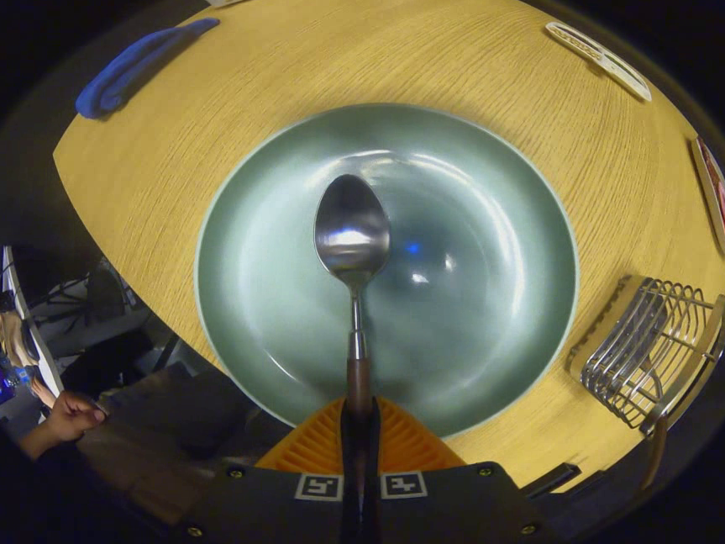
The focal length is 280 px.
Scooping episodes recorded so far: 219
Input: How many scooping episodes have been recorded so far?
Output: 219 episodes
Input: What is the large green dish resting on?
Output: a wooden table
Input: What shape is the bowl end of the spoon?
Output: oval
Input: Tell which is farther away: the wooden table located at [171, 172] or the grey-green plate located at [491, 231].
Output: the wooden table
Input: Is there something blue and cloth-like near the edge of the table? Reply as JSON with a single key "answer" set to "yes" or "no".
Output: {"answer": "yes"}
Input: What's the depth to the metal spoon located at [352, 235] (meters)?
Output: 0.131 m
